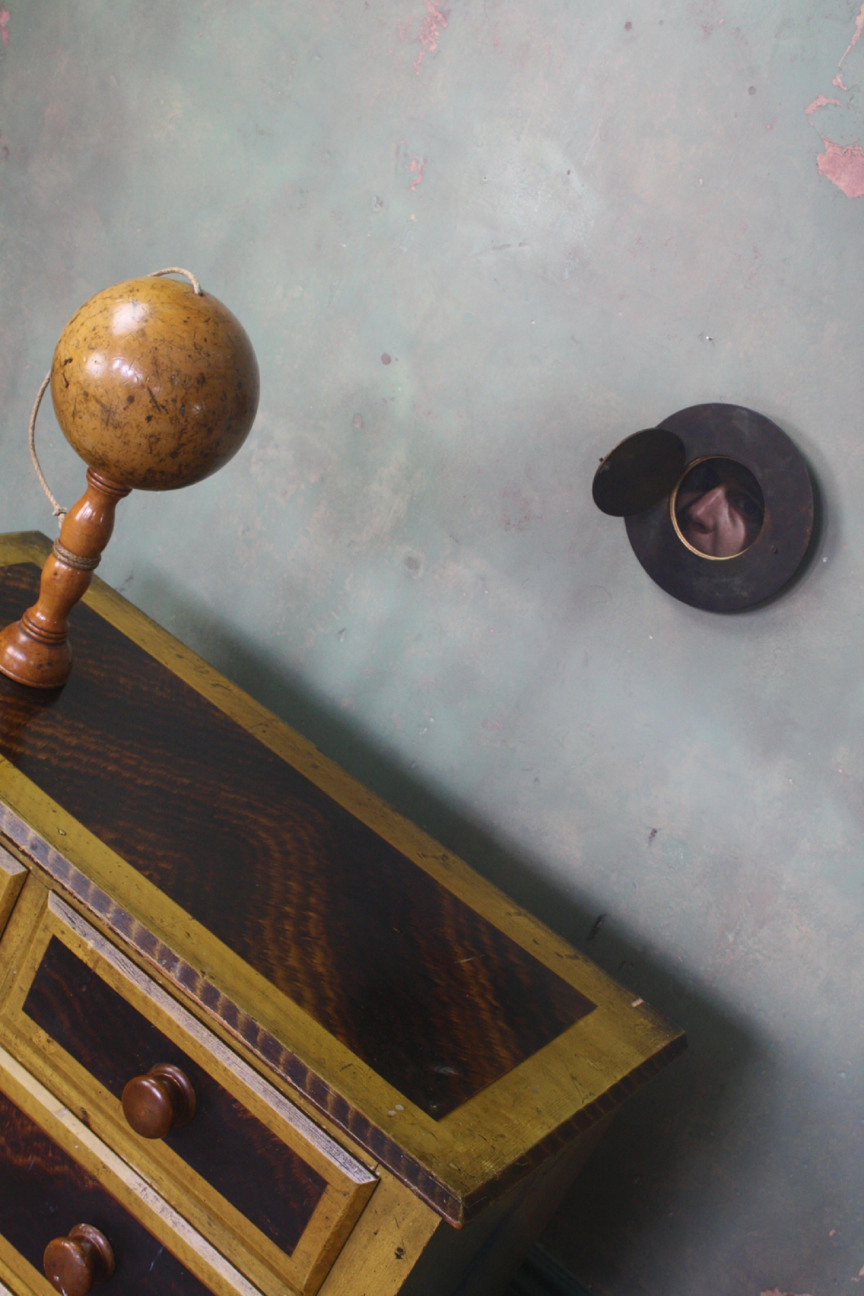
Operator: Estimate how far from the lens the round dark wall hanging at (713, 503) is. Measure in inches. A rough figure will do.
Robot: Estimated at 32 inches.
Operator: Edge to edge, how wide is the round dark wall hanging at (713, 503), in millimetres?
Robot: My estimate is 130 millimetres.
